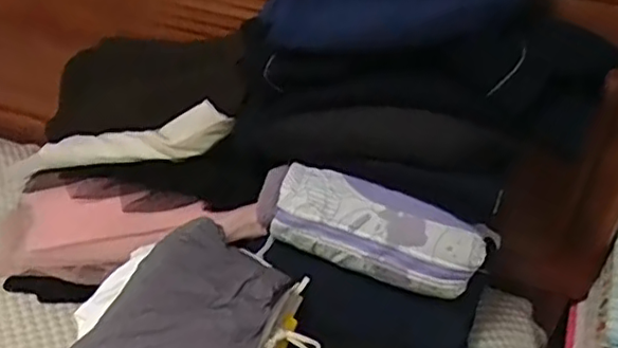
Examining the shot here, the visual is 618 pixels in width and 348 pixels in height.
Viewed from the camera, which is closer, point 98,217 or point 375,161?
point 375,161

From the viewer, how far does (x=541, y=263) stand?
119.4 cm

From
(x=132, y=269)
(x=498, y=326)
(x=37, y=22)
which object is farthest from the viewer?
(x=37, y=22)

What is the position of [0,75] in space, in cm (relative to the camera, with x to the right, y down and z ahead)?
(-67.5, -21.5, 142.8)

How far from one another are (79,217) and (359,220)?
1.495ft

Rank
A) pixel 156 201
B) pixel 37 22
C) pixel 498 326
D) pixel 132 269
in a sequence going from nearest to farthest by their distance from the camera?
pixel 132 269, pixel 156 201, pixel 498 326, pixel 37 22

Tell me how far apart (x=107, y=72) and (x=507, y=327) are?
0.799 m

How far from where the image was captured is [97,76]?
3.523 feet

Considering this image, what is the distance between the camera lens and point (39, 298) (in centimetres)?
105.7

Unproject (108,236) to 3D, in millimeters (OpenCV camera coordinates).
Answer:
(-316, 98, 1032)

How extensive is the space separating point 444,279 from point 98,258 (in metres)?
0.533

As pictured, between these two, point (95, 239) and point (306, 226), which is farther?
point (95, 239)

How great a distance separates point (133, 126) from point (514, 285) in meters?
0.733

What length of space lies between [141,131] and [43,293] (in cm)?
30.5

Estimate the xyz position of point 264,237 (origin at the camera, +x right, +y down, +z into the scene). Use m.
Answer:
(-0.066, 0.093, 0.967)

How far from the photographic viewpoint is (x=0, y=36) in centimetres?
137.3

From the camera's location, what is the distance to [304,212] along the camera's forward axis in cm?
88.9

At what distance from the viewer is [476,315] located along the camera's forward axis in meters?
1.092

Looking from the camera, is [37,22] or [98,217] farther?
[37,22]

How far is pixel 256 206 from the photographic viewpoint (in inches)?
37.22

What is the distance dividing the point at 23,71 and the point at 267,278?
86.1cm

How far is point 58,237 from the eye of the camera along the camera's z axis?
1.043 metres

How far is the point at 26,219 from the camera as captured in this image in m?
1.085
